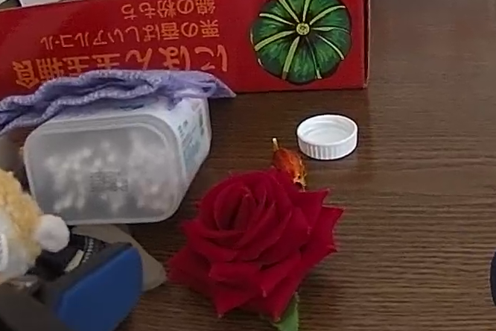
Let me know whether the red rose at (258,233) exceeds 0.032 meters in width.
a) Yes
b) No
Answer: a) Yes
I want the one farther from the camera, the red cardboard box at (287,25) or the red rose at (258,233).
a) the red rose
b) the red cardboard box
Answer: b) the red cardboard box
